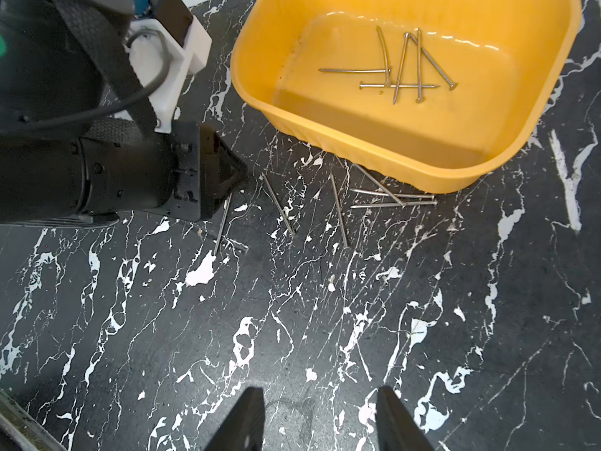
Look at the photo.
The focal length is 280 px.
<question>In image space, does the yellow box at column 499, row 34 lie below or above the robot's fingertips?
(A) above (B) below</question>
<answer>(A)</answer>
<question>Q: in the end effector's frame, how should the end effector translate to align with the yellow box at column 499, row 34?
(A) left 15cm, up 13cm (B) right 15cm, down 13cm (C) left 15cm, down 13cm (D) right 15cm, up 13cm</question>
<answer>(D)</answer>
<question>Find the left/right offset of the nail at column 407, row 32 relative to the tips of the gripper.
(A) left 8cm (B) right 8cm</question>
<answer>(B)</answer>
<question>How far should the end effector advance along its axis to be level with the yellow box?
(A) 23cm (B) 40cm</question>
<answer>(A)</answer>
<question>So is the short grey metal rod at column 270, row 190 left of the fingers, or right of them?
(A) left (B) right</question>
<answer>(A)</answer>
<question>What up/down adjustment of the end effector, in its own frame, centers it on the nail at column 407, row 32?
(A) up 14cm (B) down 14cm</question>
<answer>(A)</answer>
